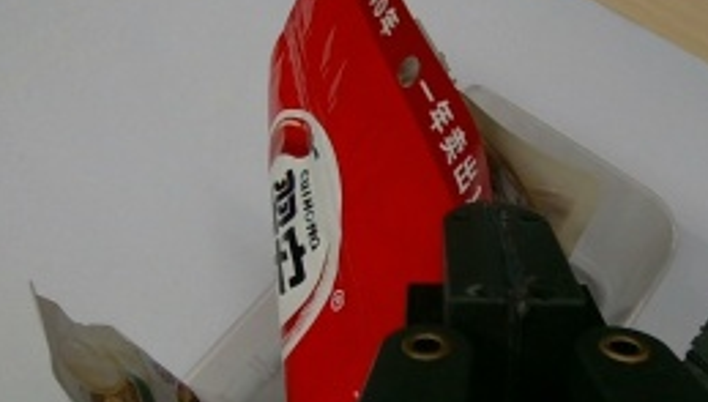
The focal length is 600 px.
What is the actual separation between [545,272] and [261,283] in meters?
0.291

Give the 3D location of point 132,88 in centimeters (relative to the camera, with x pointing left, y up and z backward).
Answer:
(15.3, 7.8, -43.9)

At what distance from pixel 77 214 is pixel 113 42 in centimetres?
13.8

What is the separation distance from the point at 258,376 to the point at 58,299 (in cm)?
13.7

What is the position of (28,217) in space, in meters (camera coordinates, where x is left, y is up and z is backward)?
(0.205, -0.010, -0.406)

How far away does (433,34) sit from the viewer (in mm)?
421

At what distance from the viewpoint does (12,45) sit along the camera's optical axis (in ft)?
1.558

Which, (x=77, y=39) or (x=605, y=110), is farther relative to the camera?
(x=77, y=39)

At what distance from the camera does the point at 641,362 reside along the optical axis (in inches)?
2.56

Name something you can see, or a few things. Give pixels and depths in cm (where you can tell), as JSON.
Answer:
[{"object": "tub", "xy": [638, 228], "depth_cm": 33.2}, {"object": "cream bag", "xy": [110, 397]}, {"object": "red bag", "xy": [332, 192]}]

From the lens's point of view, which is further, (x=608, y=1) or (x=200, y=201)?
(x=608, y=1)

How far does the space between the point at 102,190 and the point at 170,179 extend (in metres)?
0.045

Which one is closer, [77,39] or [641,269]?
[641,269]

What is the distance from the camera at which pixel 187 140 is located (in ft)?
1.351

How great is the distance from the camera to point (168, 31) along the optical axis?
456 millimetres

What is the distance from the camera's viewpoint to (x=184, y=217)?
38.8cm

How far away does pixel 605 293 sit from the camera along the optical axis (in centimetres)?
31.4

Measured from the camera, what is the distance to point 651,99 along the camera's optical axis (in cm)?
37.2
